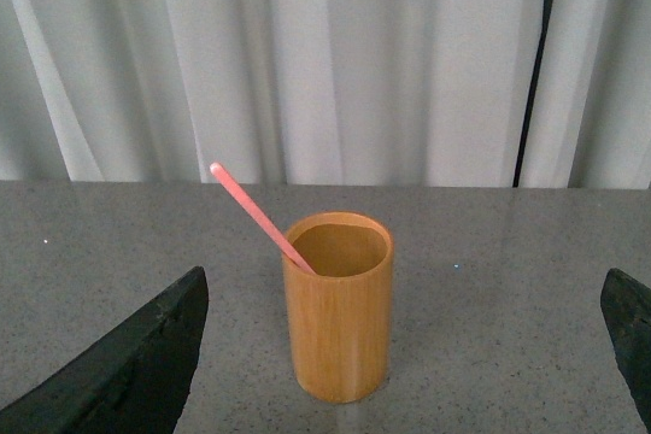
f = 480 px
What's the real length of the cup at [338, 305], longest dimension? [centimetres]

14.6

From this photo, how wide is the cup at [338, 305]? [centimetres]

7.3

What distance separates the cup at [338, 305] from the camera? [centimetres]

31.9

